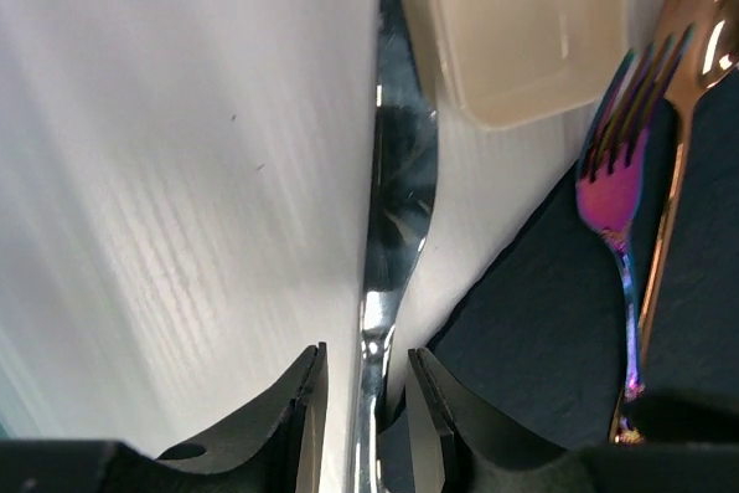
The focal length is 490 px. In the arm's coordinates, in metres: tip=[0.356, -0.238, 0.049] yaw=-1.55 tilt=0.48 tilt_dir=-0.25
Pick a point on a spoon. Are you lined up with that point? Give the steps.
Spoon: at (729, 25)
Spot straight below the gripper: (354, 312)
Gap right in the picture ~ 0.112 m
Gap up in the picture ~ 0.095 m
Picture right, in the arm's axes = (cos(yaw), sin(yaw)) = (cos(-1.55), sin(-1.55)) = (0.021, -1.000)
Picture up, in the arm's axes = (-sin(yaw), cos(yaw)) = (1.000, 0.021)
Move = gap right * picture right + gap up * picture up = 0.112 * (0.021, -1.000) + 0.095 * (1.000, 0.021) = (0.097, -0.110) m
New position = tip + move = (0.356, -0.238) + (0.097, -0.110) = (0.453, -0.348) m
Length of the move = sqrt(0.097**2 + (-0.110)**2) = 0.147 m
Lined up (within 0.02 m)? 0.147 >= 0.02, so no
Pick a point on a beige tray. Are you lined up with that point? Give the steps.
Beige tray: at (520, 61)
Spot straight below the gripper: (354, 312)
Gap right in the picture ~ 0.051 m
Gap up in the picture ~ 0.085 m
Picture right, in the arm's axes = (cos(yaw), sin(yaw)) = (cos(-1.55), sin(-1.55)) = (0.021, -1.000)
Picture up, in the arm's axes = (-sin(yaw), cos(yaw)) = (1.000, 0.021)
Move = gap right * picture right + gap up * picture up = 0.051 * (0.021, -1.000) + 0.085 * (1.000, 0.021) = (0.086, -0.049) m
New position = tip + move = (0.356, -0.238) + (0.086, -0.049) = (0.442, -0.287) m
Length of the move = sqrt(0.086**2 + (-0.049)**2) = 0.099 m
Lined up (within 0.02 m)? 0.099 >= 0.02, so no
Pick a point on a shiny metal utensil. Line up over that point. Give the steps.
Shiny metal utensil: at (404, 143)
Spot straight below the gripper: (354, 312)
Gap right in the picture ~ 0.016 m
Gap up in the picture ~ 0.061 m
Picture right, in the arm's axes = (cos(yaw), sin(yaw)) = (cos(-1.55), sin(-1.55)) = (0.021, -1.000)
Picture up, in the arm's axes = (-sin(yaw), cos(yaw)) = (1.000, 0.021)
Move = gap right * picture right + gap up * picture up = 0.016 * (0.021, -1.000) + 0.061 * (1.000, 0.021) = (0.061, -0.015) m
New position = tip + move = (0.356, -0.238) + (0.061, -0.015) = (0.417, -0.253) m
Length of the move = sqrt(0.061**2 + (-0.015)**2) = 0.063 m
Lined up before the move (within 0.02 m)? 0.063 >= 0.02, so no
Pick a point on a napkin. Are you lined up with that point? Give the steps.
Napkin: at (533, 338)
Spot straight below the gripper: (354, 312)
Gap right in the picture ~ 0.072 m
Gap up in the picture ~ -0.014 m
Picture right, in the arm's axes = (cos(yaw), sin(yaw)) = (cos(-1.55), sin(-1.55)) = (0.021, -1.000)
Picture up, in the arm's axes = (-sin(yaw), cos(yaw)) = (1.000, 0.021)
Move = gap right * picture right + gap up * picture up = 0.072 * (0.021, -1.000) + (-0.014) * (1.000, 0.021) = (-0.012, -0.072) m
New position = tip + move = (0.356, -0.238) + (-0.012, -0.072) = (0.344, -0.310) m
Length of the move = sqrt((-0.012)**2 + (-0.072)**2) = 0.073 m
Lined up (within 0.02 m)? 0.073 >= 0.02, so no
